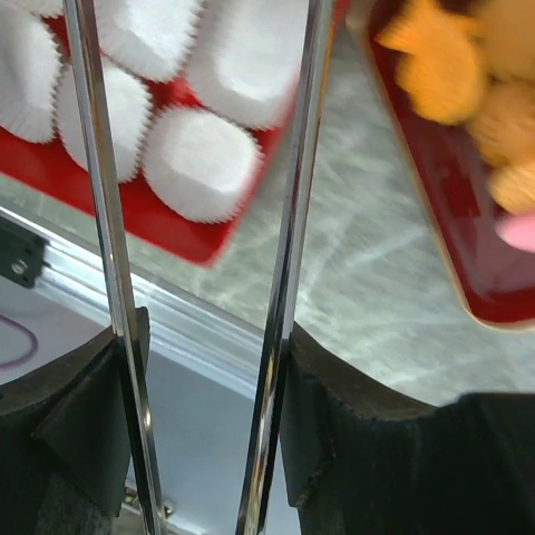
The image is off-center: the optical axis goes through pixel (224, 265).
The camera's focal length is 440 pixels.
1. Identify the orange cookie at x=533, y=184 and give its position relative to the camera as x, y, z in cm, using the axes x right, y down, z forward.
(16.1, -4.2, 22.6)
